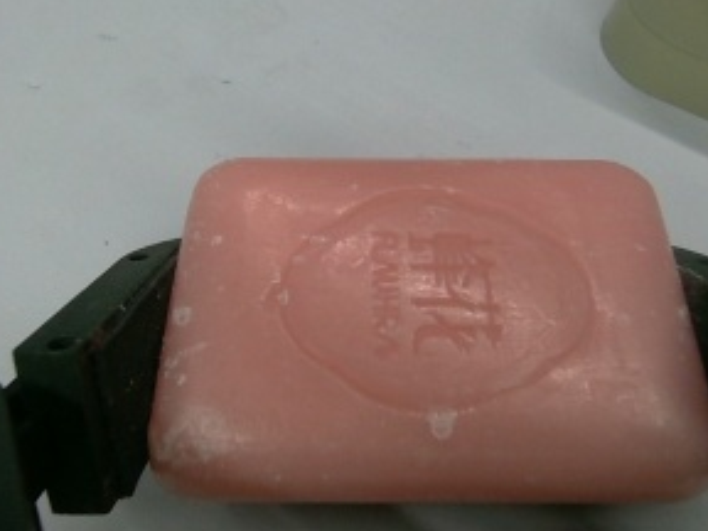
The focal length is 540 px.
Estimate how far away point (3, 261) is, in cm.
11.0
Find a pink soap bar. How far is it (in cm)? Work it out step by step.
Pixel: (431, 350)
Opposite edges: (168, 330), (689, 330)
Apparent size = 689 − 168 = 521 px
Real size ≈ 7.0 cm
Depth = focal length × real size ÷ apparent size = 540 × 7.0 ÷ 521 = 7.3 cm
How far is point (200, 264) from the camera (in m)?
0.075
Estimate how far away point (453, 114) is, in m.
0.128
